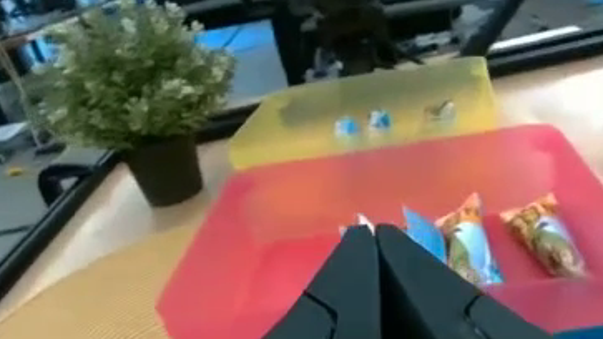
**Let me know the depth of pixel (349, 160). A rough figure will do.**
About 0.42 meters.

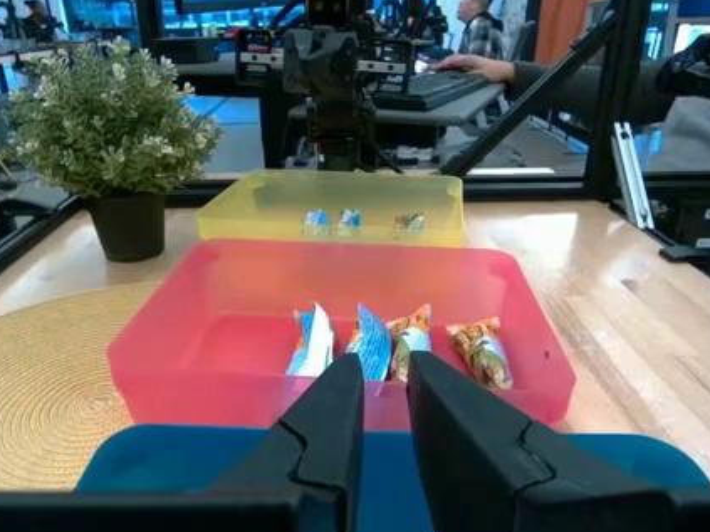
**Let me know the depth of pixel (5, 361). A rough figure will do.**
About 0.40 meters.

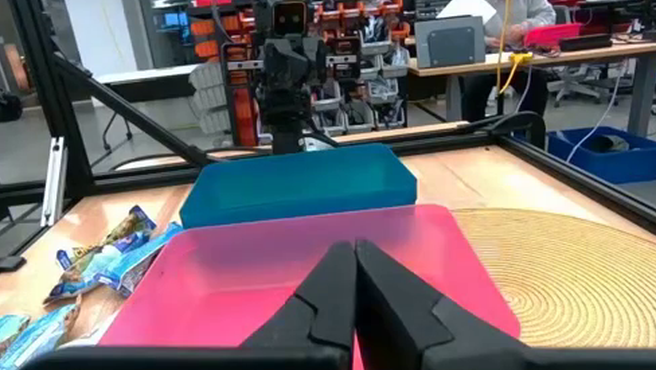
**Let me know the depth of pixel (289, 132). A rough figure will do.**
About 0.72 meters.

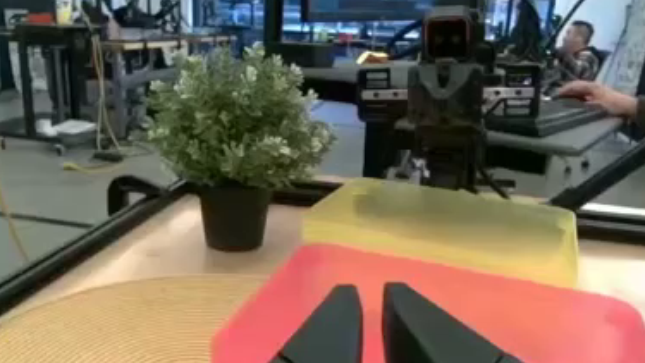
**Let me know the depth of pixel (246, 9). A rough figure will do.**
About 4.51 meters.

